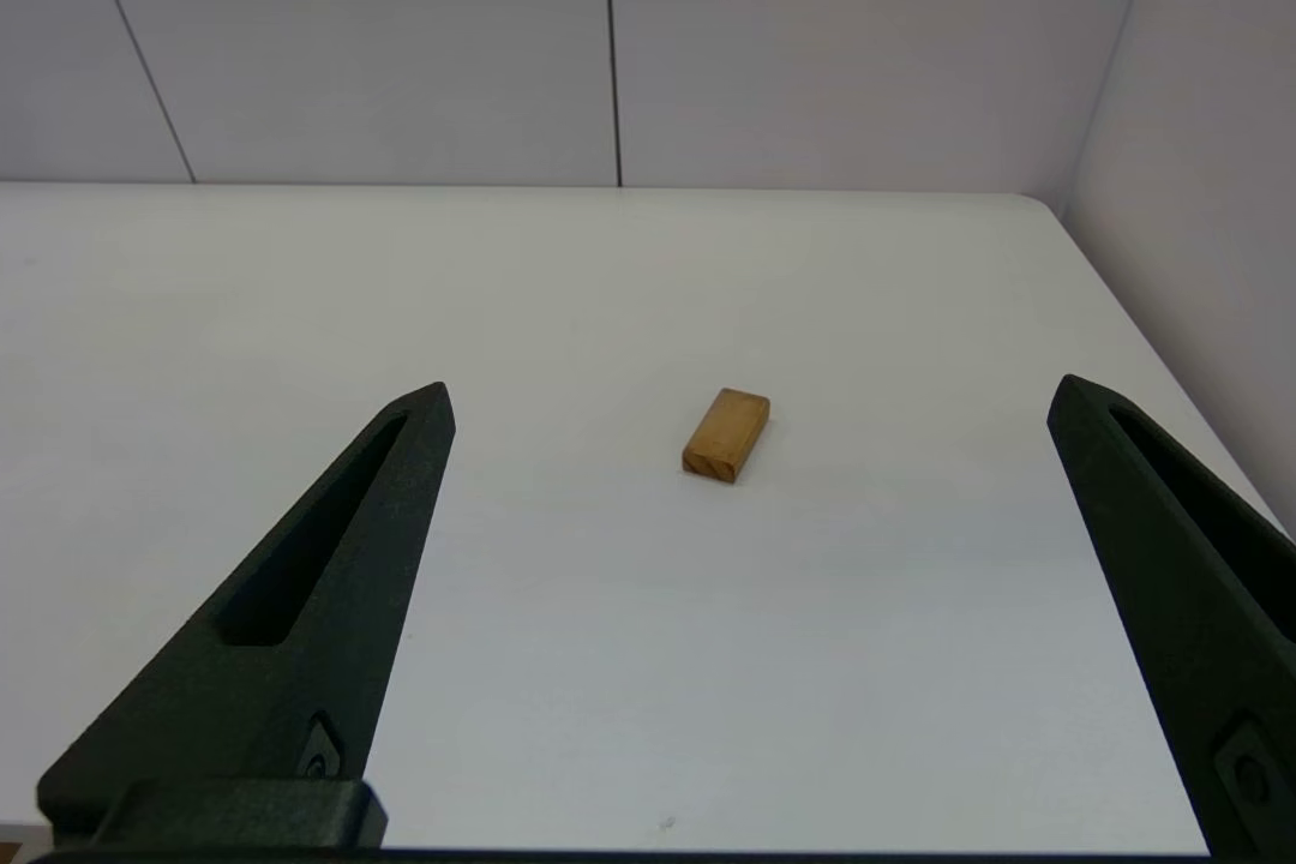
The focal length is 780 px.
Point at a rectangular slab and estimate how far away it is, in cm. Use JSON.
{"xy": [729, 436], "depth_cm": 37.6}
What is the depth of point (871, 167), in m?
0.627
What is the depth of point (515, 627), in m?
0.309
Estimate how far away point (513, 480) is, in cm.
37.8
